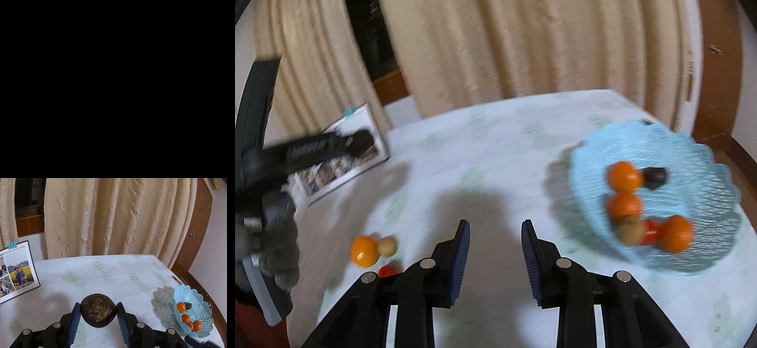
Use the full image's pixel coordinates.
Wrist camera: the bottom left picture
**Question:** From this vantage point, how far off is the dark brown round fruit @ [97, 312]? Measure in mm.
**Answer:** ~107mm

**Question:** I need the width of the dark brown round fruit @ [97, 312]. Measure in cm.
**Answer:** ~3.8cm

